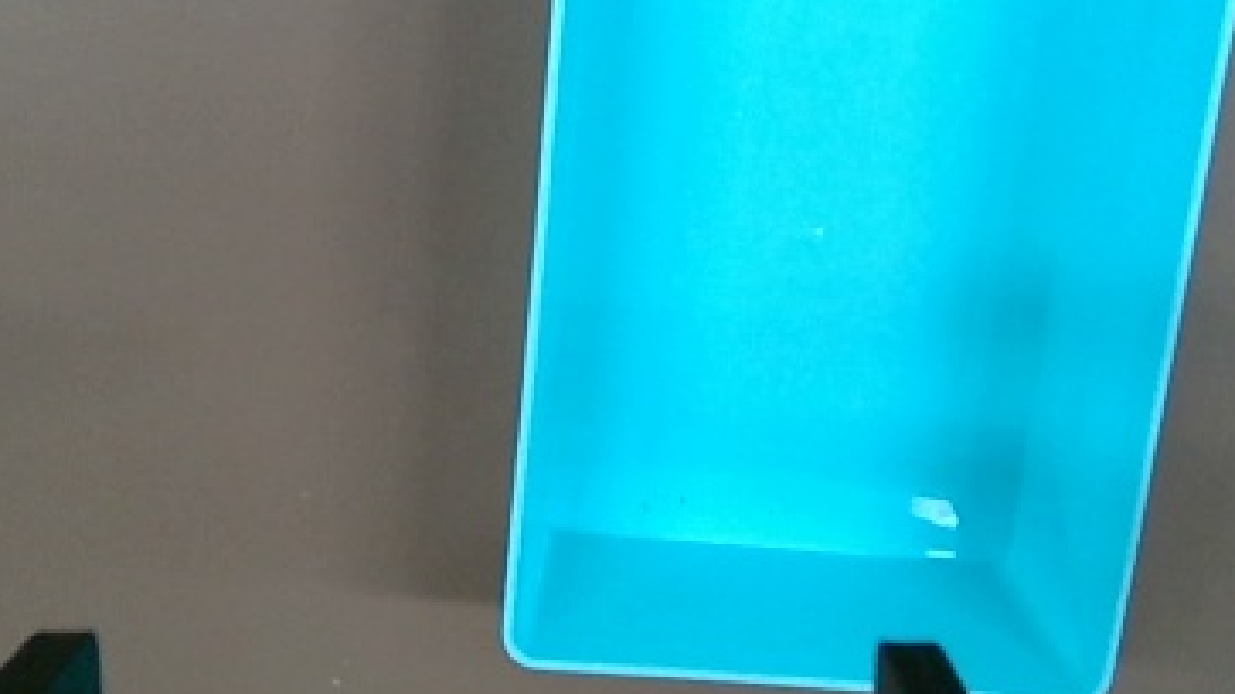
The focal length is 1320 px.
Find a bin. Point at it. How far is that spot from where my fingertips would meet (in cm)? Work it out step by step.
Where the fingertips would meet: at (499, 671), depth ≈ 16.4 cm
Bin: at (614, 222), depth ≈ 58.1 cm
Forward = object depth − fingertip depth = 58.1 − 16.4 = 41.7 cm
Right of the fingertips ≈ 2.3 cm
Down from the fingertips ≈ -4.6 cm
Total distance = √(forward² + right² + down²) = √(41.7² + 2.3² + (-4.6)²) = 42.0 cm
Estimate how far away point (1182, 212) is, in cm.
48.0
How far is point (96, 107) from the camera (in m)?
0.572
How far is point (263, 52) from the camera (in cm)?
56.8
